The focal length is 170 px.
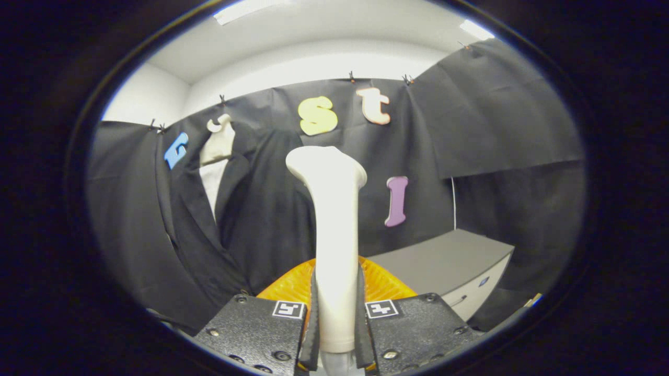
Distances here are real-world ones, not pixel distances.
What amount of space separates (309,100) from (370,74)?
506 millimetres

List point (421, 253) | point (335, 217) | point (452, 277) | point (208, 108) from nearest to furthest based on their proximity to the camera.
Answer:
point (335, 217)
point (452, 277)
point (421, 253)
point (208, 108)

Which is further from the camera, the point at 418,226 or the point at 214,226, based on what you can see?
the point at 418,226

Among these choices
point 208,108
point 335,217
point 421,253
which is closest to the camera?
point 335,217

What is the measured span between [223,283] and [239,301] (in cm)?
48.1

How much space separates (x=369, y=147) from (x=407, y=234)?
2.016ft

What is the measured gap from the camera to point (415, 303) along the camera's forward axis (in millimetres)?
62

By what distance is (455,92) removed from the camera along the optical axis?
1.908 ft

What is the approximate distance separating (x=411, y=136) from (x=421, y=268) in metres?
0.86

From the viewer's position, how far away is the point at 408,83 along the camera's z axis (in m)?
0.88

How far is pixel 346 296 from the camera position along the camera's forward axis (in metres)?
0.09

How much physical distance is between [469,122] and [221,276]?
4.063 ft

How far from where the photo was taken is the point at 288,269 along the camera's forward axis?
1.240 ft

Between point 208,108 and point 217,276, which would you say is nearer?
point 217,276

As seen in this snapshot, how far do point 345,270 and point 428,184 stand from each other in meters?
1.00

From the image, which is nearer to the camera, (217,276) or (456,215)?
(217,276)

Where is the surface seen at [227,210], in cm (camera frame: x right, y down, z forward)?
(-28.2, 4.4, 36.5)

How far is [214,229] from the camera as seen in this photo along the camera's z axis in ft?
1.21

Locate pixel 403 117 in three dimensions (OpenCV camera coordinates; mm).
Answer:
(395, -546, 897)

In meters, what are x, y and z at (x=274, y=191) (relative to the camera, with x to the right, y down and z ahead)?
(-0.156, -0.008, 0.393)

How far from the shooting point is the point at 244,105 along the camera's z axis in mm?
823

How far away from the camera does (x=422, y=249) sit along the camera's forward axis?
54.9cm

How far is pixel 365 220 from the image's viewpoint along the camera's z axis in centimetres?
89.2
